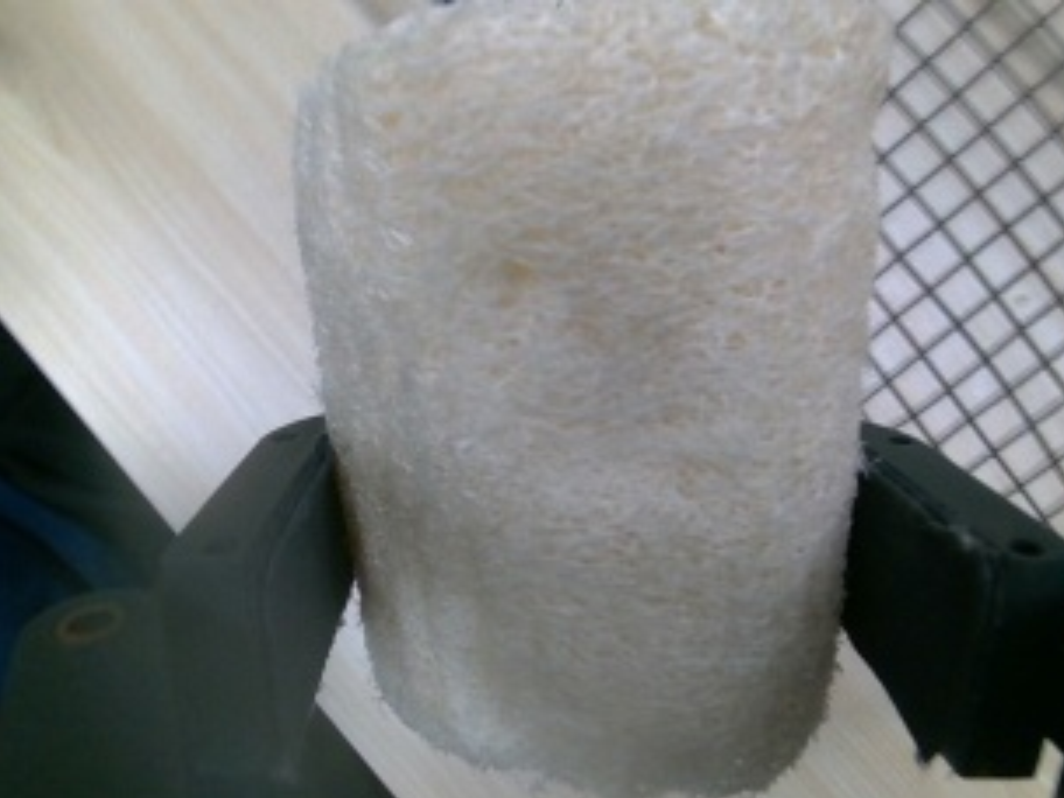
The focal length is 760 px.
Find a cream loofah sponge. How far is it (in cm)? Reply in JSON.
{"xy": [596, 383], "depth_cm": 6.6}
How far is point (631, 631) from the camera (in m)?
0.07
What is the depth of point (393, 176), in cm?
6.3
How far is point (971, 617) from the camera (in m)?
0.07
